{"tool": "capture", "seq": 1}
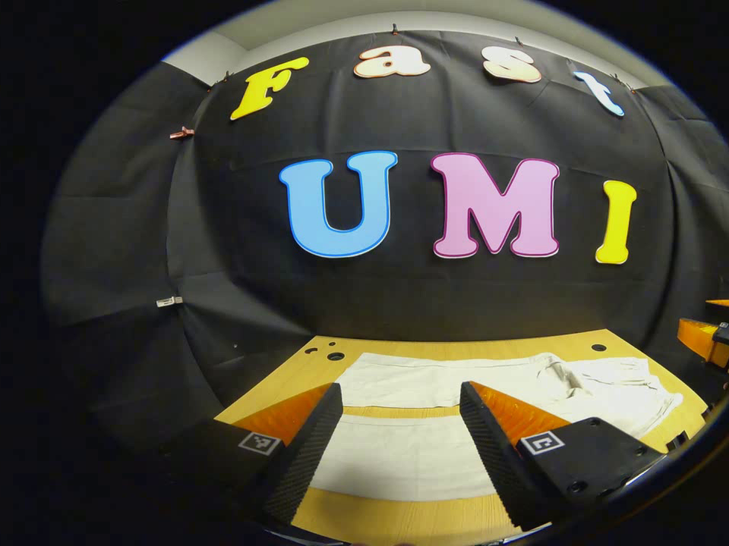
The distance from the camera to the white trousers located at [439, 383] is 50.2 cm.
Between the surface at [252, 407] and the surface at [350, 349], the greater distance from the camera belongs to the surface at [350, 349].
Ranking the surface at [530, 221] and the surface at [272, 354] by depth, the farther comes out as the surface at [272, 354].
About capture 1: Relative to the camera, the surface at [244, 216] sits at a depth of 69.8 cm.
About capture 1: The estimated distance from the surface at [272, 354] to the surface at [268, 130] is 86.7 cm.
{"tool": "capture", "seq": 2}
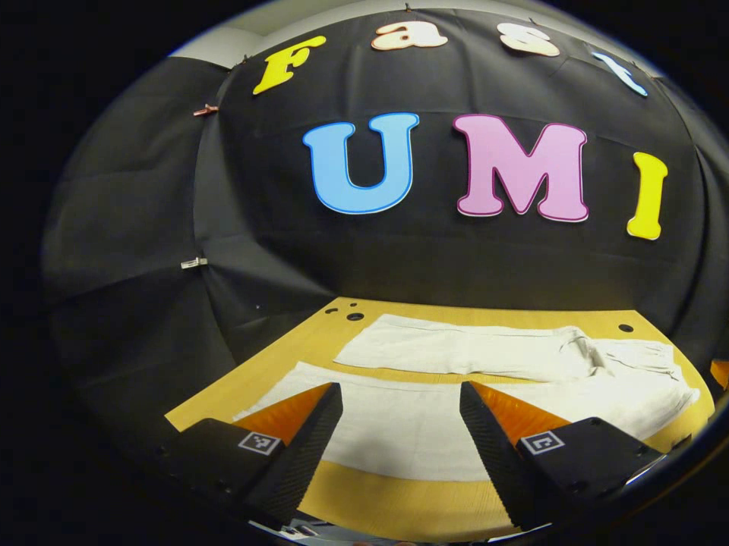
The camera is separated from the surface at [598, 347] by 31.4 cm.
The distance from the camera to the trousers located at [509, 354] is 42.9 cm.
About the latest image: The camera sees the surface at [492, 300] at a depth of 63.2 cm.
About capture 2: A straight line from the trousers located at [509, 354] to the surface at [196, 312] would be 99.1 cm long.
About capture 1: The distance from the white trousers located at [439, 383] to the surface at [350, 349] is 32.5 cm.
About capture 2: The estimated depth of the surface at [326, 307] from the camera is 80.9 cm.
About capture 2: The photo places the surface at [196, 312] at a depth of 73.5 cm.
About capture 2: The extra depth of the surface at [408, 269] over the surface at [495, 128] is 27.2 cm.
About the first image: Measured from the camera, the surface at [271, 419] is 9.6 cm away.
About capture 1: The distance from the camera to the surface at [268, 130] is 60.2 cm.
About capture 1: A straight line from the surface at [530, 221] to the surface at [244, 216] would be 83.7 cm long.
